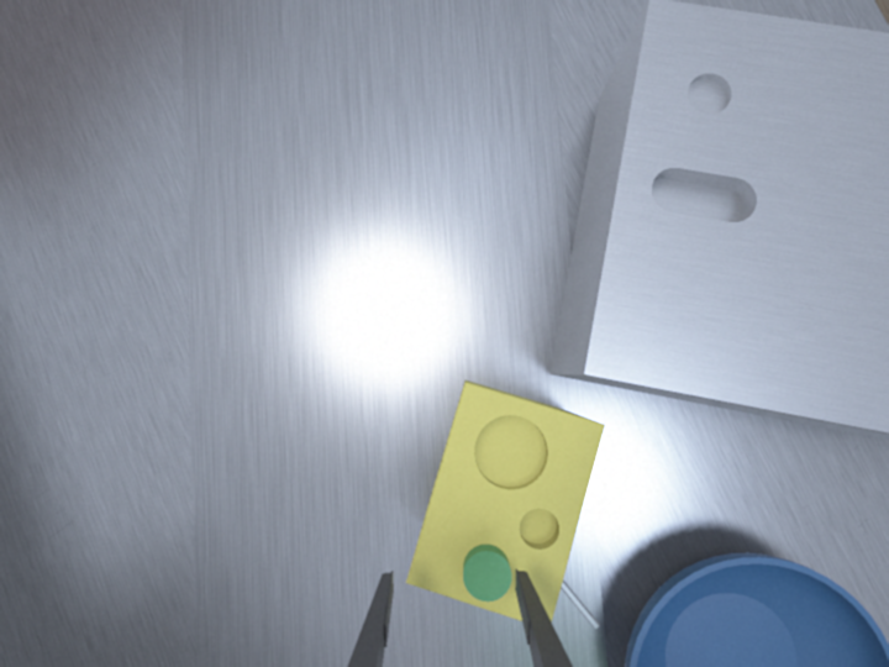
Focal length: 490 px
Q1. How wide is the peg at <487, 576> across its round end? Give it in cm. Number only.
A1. 1.7

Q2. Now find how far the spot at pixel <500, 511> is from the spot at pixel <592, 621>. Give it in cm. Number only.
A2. 11.2

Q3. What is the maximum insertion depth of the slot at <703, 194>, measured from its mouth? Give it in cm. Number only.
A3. 1.0

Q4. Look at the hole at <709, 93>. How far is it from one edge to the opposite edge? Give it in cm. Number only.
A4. 1.7

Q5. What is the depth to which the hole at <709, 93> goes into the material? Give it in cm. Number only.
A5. 0.4

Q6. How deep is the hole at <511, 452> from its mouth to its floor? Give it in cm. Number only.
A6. 0.5

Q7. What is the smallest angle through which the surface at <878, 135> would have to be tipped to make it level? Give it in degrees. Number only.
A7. 0

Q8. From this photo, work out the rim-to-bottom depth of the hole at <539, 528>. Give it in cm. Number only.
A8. 0.6

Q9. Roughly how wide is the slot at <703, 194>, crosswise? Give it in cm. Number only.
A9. 1.8

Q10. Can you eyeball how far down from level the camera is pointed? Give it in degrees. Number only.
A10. 85

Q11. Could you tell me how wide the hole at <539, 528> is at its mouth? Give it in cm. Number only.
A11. 1.5

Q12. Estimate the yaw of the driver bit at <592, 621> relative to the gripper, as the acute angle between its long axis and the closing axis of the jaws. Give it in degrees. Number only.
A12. 51

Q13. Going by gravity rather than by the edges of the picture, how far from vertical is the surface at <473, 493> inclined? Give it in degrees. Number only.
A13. 90

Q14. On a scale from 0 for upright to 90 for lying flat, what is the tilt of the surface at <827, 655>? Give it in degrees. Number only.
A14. 58

